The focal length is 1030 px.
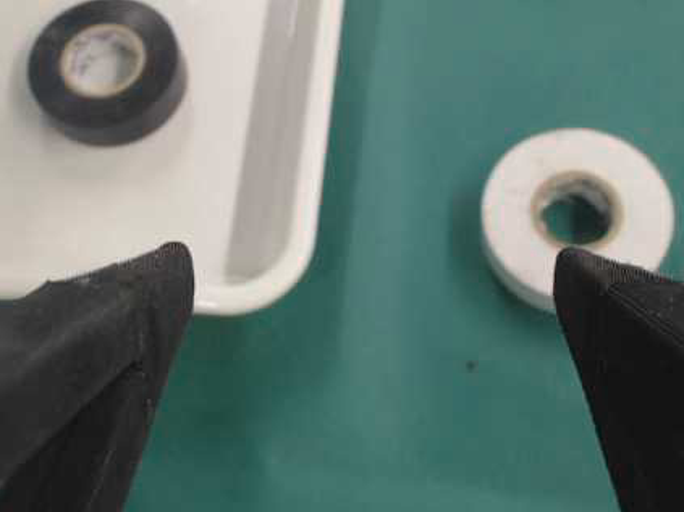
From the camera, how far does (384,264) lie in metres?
0.44

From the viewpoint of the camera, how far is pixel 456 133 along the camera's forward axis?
45.8 cm

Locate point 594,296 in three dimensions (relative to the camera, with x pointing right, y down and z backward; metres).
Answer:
(0.035, 0.006, -0.144)

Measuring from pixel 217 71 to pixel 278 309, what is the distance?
120 millimetres

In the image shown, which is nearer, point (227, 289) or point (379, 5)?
point (227, 289)

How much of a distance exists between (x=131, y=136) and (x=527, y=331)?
193 millimetres

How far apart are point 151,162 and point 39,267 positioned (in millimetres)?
67

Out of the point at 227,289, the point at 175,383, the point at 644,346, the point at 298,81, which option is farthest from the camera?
the point at 298,81

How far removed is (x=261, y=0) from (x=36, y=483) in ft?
1.27

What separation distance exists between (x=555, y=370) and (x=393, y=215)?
0.10 metres

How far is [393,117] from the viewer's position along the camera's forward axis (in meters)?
0.46

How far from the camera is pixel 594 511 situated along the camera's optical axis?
1.296 feet

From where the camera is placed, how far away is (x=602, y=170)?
426 millimetres

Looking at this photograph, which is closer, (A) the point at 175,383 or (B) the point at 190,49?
(A) the point at 175,383

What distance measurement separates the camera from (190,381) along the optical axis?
1.386 feet

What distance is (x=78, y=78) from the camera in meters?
0.46

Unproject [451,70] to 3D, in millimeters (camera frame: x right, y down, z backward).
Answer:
(51, -86, -470)

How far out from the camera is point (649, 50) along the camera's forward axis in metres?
0.47

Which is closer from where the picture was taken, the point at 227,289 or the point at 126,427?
the point at 126,427

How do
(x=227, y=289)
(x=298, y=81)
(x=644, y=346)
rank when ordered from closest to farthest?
1. (x=644, y=346)
2. (x=227, y=289)
3. (x=298, y=81)

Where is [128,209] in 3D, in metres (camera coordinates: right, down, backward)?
(-0.094, -0.021, -0.453)

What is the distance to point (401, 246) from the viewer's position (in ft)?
1.44

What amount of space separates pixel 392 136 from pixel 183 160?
9.4 centimetres
